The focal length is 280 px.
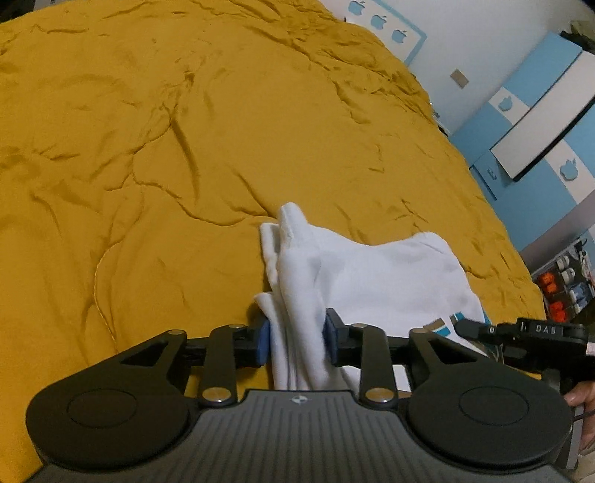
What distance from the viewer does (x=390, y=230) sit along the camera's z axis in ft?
1.034

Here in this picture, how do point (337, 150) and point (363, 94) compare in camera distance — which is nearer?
point (337, 150)

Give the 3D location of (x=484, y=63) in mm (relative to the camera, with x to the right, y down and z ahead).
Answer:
(1457, -1437, 1438)

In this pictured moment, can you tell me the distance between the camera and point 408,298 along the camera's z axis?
20.7 cm

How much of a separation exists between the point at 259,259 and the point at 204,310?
0.059 metres

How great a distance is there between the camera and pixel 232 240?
190mm

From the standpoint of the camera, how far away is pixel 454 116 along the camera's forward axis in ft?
6.107

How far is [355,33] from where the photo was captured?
1052 millimetres

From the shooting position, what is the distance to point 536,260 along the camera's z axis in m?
1.394

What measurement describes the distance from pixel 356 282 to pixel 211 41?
540mm

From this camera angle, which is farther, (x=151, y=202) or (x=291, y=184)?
(x=291, y=184)

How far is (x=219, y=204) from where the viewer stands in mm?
206

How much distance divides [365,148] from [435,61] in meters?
1.821

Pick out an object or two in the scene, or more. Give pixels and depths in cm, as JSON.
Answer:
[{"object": "white garment", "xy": [372, 275], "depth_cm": 20.3}, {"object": "mustard-yellow bedspread", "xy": [167, 149], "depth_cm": 21.3}]

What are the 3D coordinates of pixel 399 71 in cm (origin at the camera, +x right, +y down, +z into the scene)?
(50.4, -87.4, 111.7)

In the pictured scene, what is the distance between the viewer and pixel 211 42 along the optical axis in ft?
1.382

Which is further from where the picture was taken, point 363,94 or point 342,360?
point 363,94

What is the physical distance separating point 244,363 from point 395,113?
2.697ft
